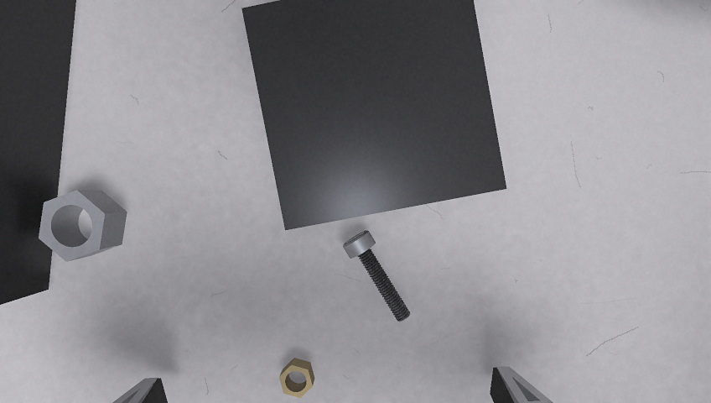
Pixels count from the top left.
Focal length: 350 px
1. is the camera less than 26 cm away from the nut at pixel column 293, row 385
yes
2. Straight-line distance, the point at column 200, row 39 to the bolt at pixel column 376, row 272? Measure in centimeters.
9.4 cm
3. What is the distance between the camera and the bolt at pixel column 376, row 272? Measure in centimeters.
10.8 cm
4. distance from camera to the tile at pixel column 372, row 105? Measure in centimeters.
10.9 cm
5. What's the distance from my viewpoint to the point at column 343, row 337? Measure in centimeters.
11.6 cm
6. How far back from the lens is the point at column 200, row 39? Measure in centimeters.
11.4 cm
